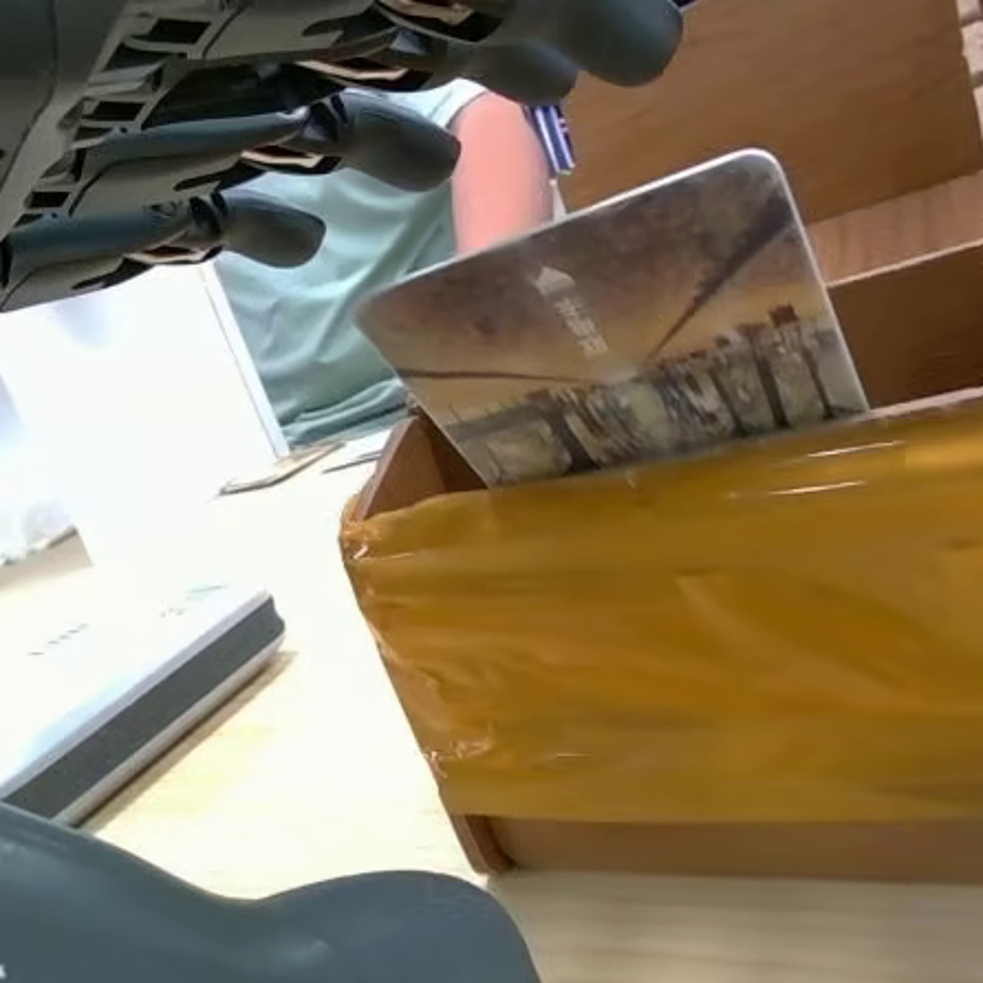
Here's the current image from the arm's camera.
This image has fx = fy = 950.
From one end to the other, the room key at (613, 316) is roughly 5.2 centimetres.
